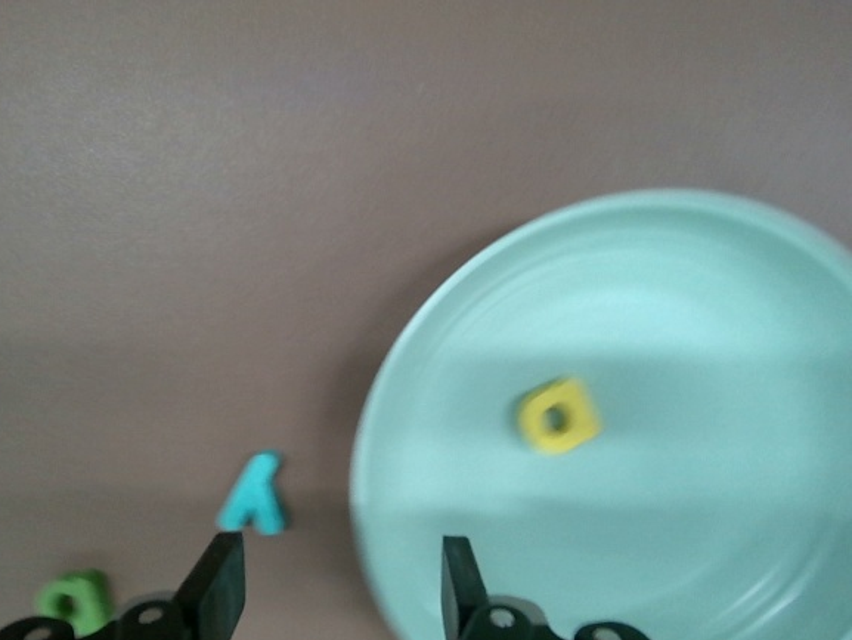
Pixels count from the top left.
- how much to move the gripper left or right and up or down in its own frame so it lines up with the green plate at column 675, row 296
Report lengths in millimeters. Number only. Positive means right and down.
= (117, -76)
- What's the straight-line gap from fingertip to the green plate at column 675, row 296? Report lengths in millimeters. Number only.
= 149
